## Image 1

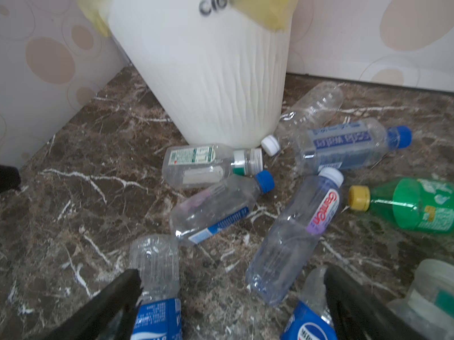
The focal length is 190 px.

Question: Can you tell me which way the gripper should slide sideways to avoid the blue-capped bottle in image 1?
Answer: Left

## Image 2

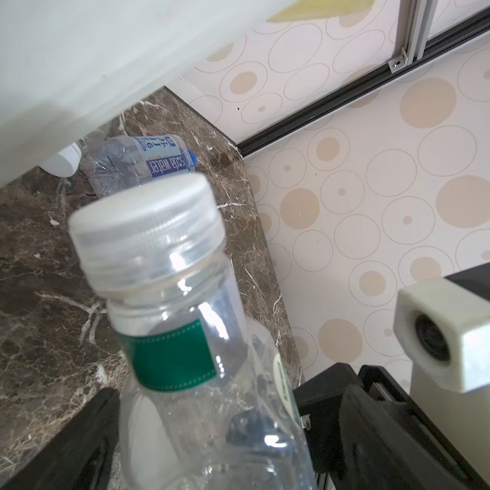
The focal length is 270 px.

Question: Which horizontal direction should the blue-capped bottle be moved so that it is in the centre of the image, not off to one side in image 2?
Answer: Right

